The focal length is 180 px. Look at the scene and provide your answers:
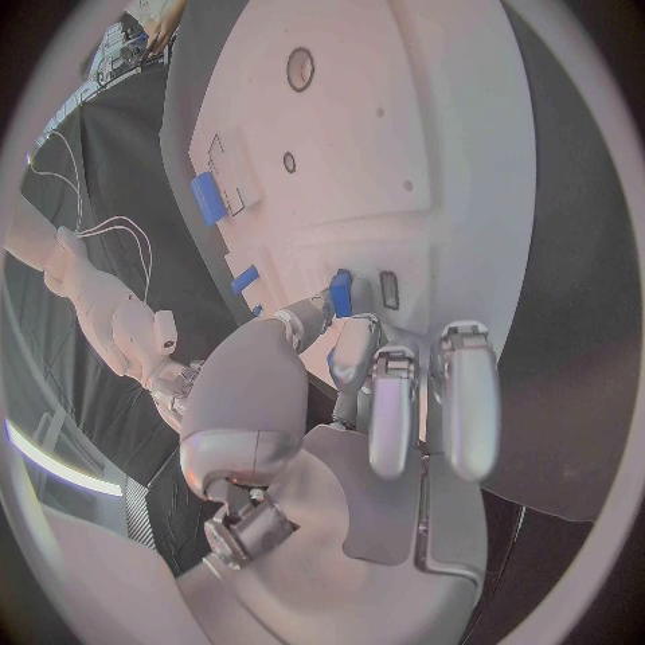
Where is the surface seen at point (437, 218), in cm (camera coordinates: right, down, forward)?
(5.7, -4.3, 7.7)

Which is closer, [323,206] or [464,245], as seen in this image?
[464,245]

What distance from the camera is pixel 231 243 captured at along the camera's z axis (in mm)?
277

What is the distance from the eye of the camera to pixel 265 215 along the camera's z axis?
0.172 meters

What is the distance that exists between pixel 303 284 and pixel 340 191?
0.105 m

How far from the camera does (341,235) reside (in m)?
0.124

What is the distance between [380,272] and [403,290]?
18mm

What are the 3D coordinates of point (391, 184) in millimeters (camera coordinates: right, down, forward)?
(33, -56, 78)

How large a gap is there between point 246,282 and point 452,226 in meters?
0.225

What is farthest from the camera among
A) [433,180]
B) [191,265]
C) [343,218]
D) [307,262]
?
[191,265]

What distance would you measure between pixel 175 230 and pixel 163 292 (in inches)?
11.37

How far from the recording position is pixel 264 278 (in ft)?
0.764

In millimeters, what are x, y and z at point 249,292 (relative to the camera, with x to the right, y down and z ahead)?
(-135, -45, 305)

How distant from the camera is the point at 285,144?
103mm

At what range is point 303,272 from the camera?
0.593 ft

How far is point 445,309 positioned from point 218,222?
35.1cm

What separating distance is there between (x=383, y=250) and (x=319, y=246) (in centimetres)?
5.9

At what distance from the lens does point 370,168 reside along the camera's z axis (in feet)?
0.261

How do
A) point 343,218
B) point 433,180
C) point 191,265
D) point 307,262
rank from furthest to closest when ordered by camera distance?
1. point 191,265
2. point 307,262
3. point 343,218
4. point 433,180

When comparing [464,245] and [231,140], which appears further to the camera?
[231,140]

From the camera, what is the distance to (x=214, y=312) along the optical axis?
1068mm

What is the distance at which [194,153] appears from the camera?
202 millimetres

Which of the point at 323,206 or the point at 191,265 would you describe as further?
the point at 191,265
